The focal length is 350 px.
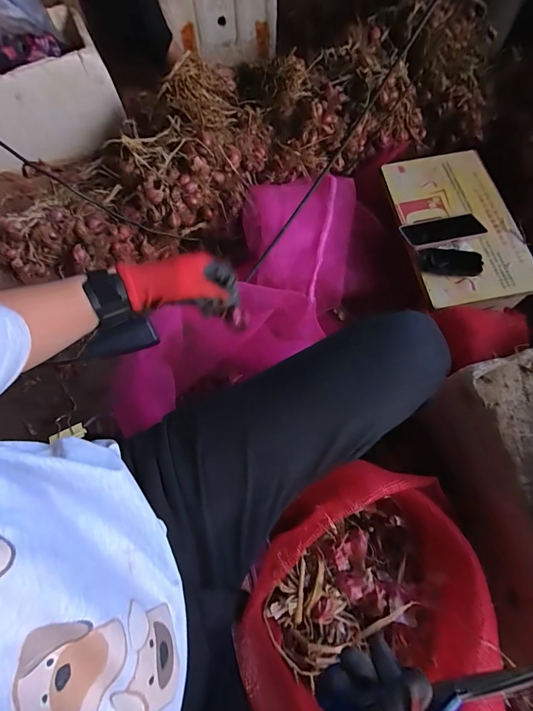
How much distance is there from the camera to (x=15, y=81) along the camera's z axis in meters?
0.985

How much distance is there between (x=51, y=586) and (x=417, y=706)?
299 mm

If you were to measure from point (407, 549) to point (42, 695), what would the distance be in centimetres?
45.8

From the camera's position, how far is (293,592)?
453 mm

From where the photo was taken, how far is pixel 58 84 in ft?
3.355

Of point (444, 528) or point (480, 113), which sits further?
point (480, 113)

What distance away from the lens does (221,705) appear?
33.6cm

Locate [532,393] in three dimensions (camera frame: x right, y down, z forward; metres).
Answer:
(0.390, 0.056, 0.513)

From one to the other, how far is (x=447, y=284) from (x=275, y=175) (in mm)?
529

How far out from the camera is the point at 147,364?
658 mm

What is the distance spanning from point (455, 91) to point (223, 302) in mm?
1013

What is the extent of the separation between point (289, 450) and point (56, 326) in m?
0.273

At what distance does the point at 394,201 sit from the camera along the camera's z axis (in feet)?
2.713

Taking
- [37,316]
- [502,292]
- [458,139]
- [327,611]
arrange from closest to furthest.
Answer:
[37,316]
[327,611]
[502,292]
[458,139]

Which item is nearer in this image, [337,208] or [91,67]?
[337,208]

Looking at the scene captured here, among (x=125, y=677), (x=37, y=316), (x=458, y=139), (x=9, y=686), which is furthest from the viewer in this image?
(x=458, y=139)

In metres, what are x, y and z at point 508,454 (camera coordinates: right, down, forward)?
(0.338, 0.138, 0.489)

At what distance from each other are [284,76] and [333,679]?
3.834 ft

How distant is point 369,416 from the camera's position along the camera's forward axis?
1.144ft

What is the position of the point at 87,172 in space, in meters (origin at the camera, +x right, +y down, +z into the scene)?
(-0.584, -0.597, 1.143)

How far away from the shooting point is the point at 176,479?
353 millimetres

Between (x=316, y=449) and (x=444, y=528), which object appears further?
(x=444, y=528)

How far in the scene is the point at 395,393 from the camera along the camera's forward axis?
0.345 m
